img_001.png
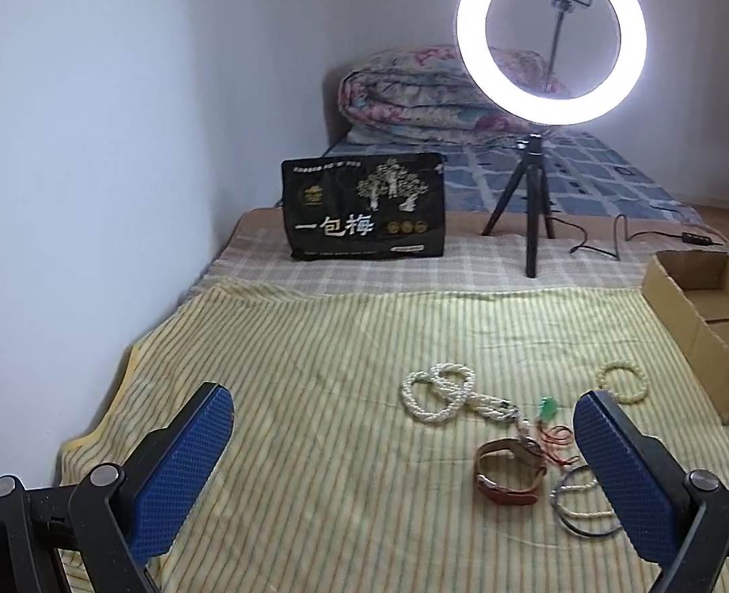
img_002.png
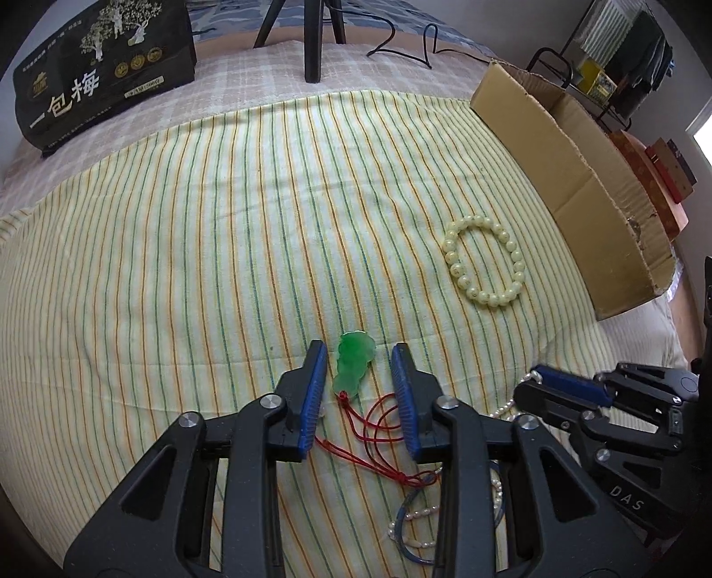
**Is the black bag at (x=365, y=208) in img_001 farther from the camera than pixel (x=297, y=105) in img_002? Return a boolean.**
true

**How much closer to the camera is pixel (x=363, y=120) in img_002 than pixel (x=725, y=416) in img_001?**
9.8 cm

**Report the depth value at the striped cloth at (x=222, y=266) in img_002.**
12.6 cm

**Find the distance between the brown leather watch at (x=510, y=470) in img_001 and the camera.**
30.6 cm

